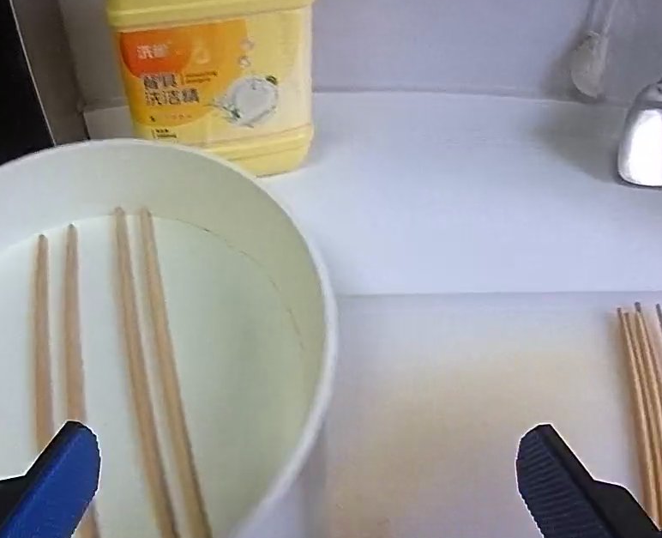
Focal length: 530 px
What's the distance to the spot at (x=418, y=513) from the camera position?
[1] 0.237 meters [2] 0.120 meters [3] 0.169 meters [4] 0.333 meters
1
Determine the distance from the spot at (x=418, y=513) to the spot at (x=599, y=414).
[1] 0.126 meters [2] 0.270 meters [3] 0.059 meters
1
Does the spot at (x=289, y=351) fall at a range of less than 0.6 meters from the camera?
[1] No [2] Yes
2
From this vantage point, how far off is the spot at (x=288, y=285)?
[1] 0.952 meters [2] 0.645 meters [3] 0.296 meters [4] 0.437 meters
3
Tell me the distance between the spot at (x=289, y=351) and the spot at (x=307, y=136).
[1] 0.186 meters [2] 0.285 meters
1
